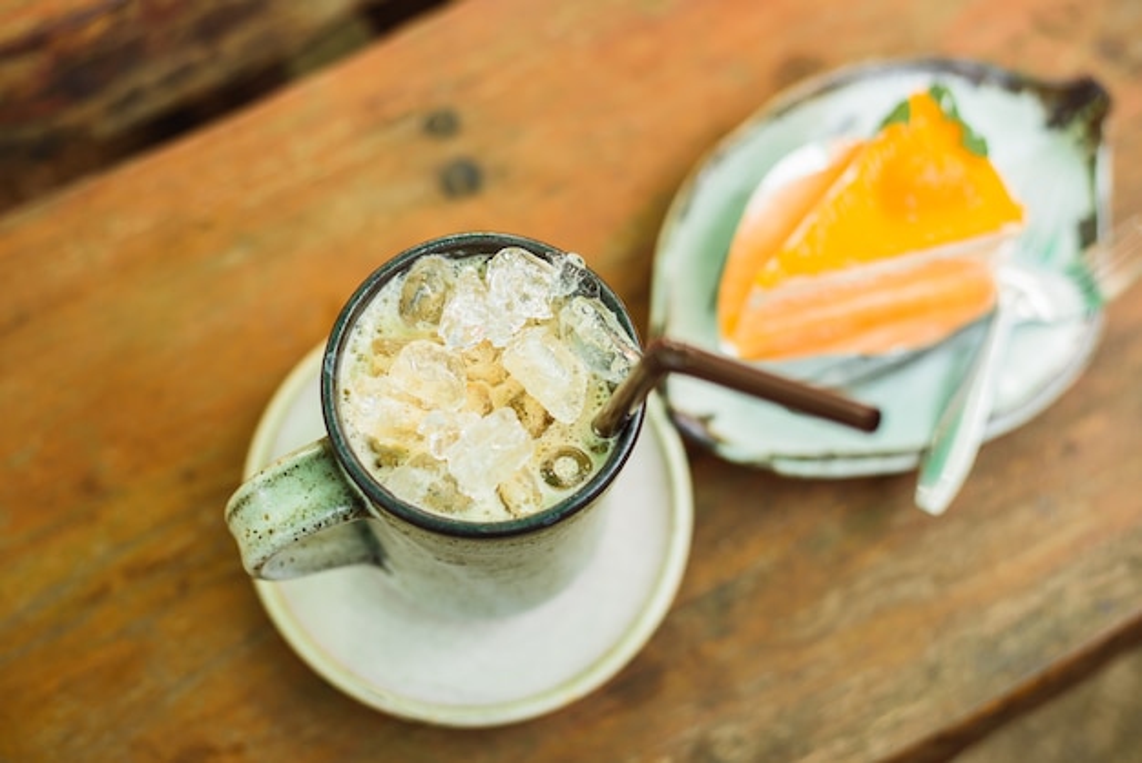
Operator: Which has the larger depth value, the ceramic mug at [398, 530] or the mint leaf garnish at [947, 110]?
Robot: The mint leaf garnish lies farther out.
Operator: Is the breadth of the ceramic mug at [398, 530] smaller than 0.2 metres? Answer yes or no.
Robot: Yes
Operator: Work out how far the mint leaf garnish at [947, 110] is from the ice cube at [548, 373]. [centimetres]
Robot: Looks like 22.5 centimetres.
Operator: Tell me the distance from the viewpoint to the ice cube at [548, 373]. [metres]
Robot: I'd say 0.442 metres.
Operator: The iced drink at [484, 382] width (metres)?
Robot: Roughly 0.075 metres.
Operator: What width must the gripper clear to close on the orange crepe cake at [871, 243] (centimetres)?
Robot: Looks like 7.2 centimetres.
